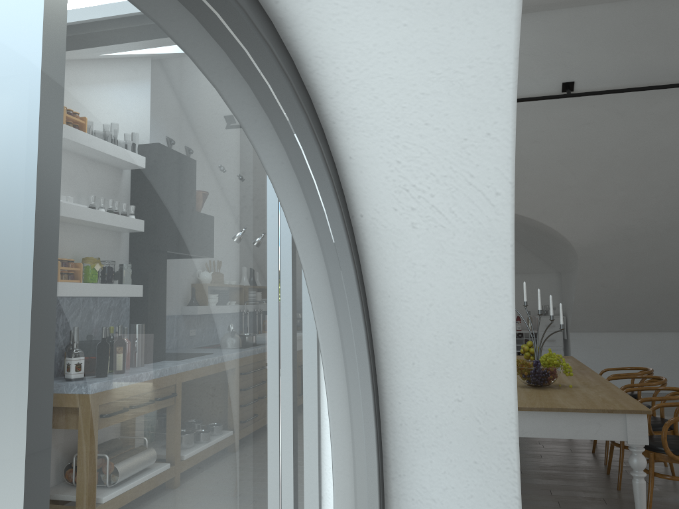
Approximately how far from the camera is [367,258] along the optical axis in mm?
1021

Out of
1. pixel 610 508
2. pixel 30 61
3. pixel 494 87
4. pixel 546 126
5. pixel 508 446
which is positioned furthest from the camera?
pixel 30 61

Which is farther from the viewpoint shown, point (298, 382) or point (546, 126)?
point (298, 382)

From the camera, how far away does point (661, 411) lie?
188 inches

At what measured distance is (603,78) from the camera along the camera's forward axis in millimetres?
5960

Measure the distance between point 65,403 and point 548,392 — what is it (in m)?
32.8

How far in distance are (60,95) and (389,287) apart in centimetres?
1700

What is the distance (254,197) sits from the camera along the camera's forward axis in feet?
103

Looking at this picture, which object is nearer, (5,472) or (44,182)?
(5,472)

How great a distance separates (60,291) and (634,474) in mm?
33983

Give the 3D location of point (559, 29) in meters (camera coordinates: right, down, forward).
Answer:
(2.11, -1.99, 5.64)

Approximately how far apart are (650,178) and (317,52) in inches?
281

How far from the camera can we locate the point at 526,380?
4.32 metres

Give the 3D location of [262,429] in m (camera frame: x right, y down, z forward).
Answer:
(-3.75, 9.42, 28.78)

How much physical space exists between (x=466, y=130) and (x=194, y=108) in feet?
110

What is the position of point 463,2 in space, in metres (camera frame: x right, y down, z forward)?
(0.12, -0.24, 0.59)

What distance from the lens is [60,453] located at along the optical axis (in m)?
30.9

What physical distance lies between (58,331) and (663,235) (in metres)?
32.3

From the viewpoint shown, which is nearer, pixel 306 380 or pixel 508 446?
pixel 508 446

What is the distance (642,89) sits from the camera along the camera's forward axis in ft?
19.1

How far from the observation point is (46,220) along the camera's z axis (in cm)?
1602

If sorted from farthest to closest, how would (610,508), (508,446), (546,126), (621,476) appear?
(546,126) > (621,476) > (610,508) > (508,446)

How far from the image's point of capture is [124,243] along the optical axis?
33581mm
